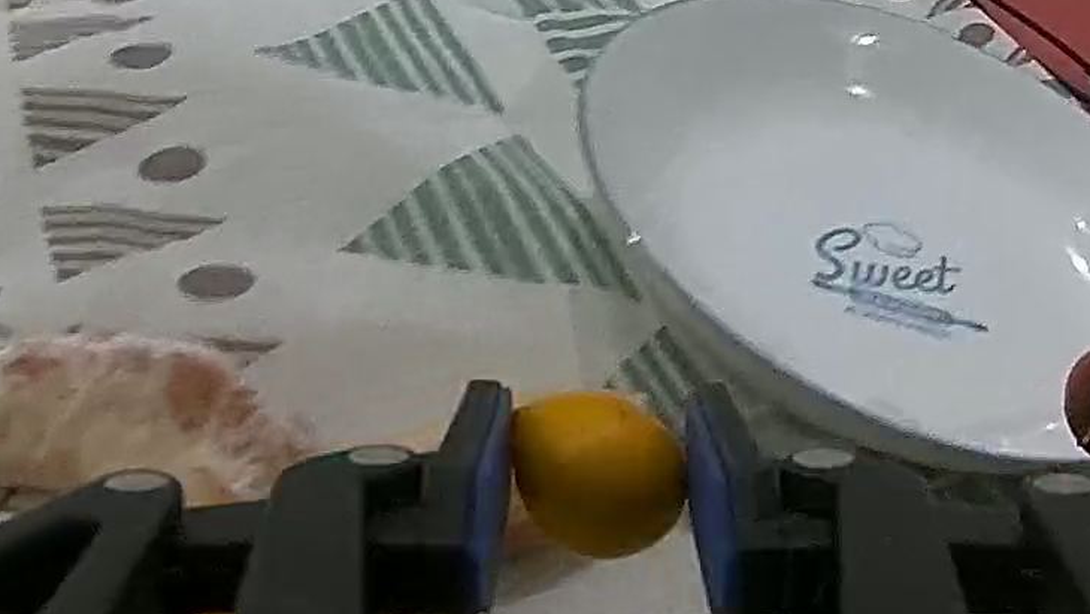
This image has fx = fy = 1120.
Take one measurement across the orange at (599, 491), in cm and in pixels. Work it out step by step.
Actual size ≈ 2.2 cm
Endpoints: (599, 392), (599, 559)
Apparent size = 559 - 392 = 167 px
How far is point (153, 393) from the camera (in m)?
0.21
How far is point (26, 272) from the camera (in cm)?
24.0
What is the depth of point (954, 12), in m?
0.47
